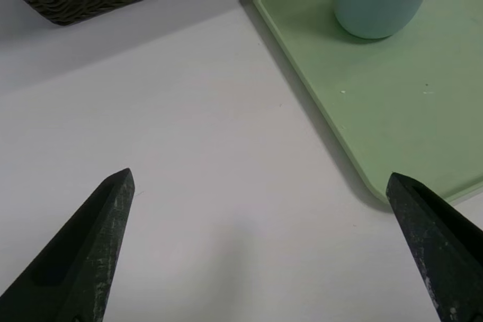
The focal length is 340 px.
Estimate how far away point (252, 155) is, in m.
0.247
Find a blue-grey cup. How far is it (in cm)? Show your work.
Location: (371, 19)
Endpoints: (337, 19), (411, 19)
Apparent size = 411 - 337 = 74 px
True size ≈ 5.4 cm
Depth = focal length * true size / apparent size = 340 * 5.4 / 74 = 24.8 cm
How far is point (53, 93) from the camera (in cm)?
27.5
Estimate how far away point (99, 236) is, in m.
0.089
